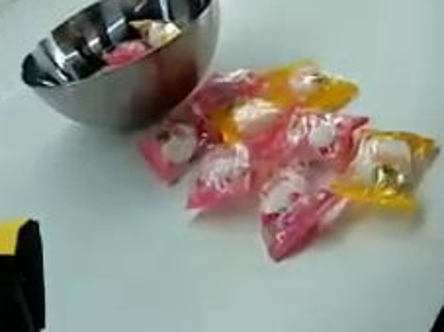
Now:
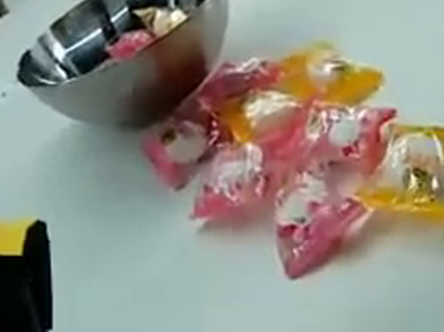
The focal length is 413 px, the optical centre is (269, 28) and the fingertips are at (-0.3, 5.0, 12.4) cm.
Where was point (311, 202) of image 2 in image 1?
[293, 192]
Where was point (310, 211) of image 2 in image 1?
[291, 201]
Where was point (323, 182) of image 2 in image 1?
[303, 177]
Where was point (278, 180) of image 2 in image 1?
[263, 175]
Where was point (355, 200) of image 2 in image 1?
[330, 191]
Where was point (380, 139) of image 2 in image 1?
[353, 141]
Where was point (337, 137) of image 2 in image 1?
[315, 139]
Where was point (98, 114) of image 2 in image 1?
[98, 116]
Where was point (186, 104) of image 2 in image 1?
[180, 109]
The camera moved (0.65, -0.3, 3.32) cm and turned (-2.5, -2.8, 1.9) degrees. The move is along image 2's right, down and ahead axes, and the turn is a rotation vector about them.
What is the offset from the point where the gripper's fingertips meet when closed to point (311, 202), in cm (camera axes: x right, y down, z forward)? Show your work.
In image 1: (293, 192)
Lens distortion: significant, but it mostly cancels in the depth
With the camera's turn undone = (293, 192) rotated by (2.5, 2.8, -1.9) degrees = (318, 171)
Parallax in y = 171 - 202 = -31 px
Pixels from centre = 171 - 28 = 143 px
Depth = (focal length × move down - pixels from centre × move ahead) / parallax = (413 × (-0.3) - 143 × 3.32) / (-31) = (-123.9 - 474.76) / (-31) = -598.66 / (-31) = 19.3 cm
Right of the camera ≈ 2.1 cm
Down from the camera ≈ 8.7 cm
Offset = (right, down, depth) - fingertips = (2.1, 8.7, 19.3) - (-0.3, 5.0, 12.4) = (2.4, 3.7, 6.9) cm
Between the fingers? no
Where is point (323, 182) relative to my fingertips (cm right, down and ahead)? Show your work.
In image 1: (303, 177)
Lens distortion: significant, but it mostly cancels in the depth
With the camera's turn undone = (303, 177) rotated by (2.5, 2.8, -1.9) degrees = (327, 156)
Parallax in y = 156 - 182 = -26 px
Pixels from centre = 156 - 28 = 128 px
Depth = (focal length × move down - pixels from centre × move ahead) / parallax = (413 × (-0.3) - 128 × 3.32) / (-26) = (-123.9 - 424.96) / (-26) = -548.86 / (-26) = 21.1 cm
Right of the camera ≈ 3.0 cm
Down from the camera ≈ 8.3 cm
Offset = (right, down, depth) - fingertips = (3.0, 8.3, 21.1) - (-0.3, 5.0, 12.4) = (3.3, 3.3, 8.7) cm
Between the fingers? no
